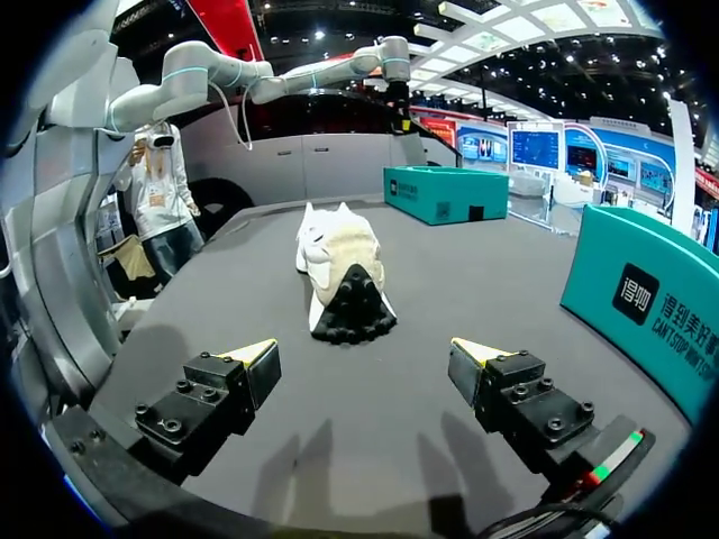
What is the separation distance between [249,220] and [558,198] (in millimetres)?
6766

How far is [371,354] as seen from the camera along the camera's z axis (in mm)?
216

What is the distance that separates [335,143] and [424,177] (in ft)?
7.292

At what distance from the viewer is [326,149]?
246.5 cm

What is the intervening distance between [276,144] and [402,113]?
2074mm

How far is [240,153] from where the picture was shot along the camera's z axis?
87.43 inches

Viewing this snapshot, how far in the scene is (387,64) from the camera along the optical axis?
2.030 ft

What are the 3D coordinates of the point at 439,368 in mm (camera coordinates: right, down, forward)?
(68, 99, 191)

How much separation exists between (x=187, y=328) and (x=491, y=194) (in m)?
0.766

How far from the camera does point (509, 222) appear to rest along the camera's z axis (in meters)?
0.615

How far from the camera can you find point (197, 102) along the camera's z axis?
364 mm

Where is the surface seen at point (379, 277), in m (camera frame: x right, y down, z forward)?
(0.014, 0.019, 0.231)

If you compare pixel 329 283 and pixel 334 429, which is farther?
pixel 329 283

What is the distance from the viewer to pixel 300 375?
191 millimetres

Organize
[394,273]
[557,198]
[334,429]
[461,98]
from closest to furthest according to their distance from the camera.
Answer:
[334,429]
[394,273]
[557,198]
[461,98]

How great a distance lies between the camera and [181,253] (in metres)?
1.114

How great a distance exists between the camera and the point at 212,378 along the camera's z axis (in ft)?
0.205

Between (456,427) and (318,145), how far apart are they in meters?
2.744

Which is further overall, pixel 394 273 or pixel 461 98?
pixel 461 98

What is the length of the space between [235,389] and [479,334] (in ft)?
0.771

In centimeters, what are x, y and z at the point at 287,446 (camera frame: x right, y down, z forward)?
(-5.5, 13.4, 12.4)

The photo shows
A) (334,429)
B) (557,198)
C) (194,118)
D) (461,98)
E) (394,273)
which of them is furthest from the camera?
(461,98)

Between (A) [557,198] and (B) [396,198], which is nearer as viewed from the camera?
(B) [396,198]
